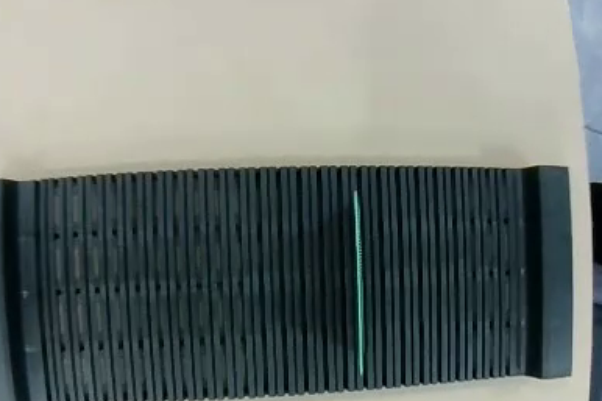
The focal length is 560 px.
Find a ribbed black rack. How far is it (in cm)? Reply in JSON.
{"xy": [175, 286], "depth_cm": 41.6}
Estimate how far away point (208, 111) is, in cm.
43.2
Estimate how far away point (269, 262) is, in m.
0.428
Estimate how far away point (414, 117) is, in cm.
46.1
